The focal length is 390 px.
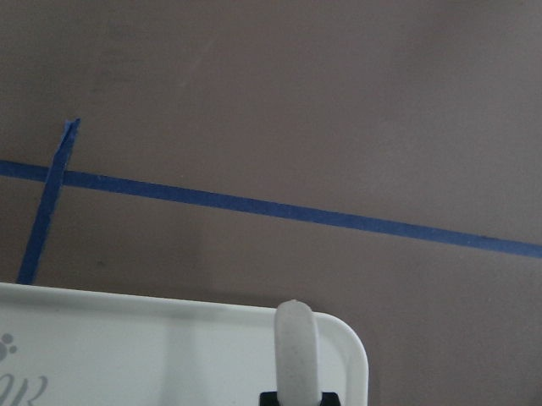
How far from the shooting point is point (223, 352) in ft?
0.781

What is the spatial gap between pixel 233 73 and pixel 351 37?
0.102 metres

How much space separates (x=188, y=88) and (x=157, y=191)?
7.9cm

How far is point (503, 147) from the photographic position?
1.019 ft

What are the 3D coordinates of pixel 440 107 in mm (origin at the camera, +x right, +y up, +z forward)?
(134, 77, 311)

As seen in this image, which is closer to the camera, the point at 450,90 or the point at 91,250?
the point at 91,250

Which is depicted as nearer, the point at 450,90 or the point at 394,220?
the point at 394,220

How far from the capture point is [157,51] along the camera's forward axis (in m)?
0.285

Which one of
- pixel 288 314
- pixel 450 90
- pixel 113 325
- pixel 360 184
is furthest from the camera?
pixel 450 90

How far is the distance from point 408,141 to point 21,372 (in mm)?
292

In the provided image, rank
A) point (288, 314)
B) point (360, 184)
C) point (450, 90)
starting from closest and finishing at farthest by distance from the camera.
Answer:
1. point (288, 314)
2. point (360, 184)
3. point (450, 90)

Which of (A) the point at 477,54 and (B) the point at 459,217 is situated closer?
(B) the point at 459,217

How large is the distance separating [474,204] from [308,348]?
0.209m

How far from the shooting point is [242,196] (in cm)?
26.7

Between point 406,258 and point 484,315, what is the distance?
2.67 inches

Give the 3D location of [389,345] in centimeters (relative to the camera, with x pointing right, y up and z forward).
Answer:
(7.7, -9.2, 25.8)

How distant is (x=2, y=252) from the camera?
234mm

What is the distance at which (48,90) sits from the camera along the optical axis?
0.868ft

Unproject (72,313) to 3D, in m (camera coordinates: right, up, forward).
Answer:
(-0.116, -0.063, 0.230)

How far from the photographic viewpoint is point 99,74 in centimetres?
27.3

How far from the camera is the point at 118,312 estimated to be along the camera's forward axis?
0.767 ft

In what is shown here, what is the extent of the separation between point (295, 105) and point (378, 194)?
89 mm

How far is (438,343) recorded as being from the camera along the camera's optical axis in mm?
263
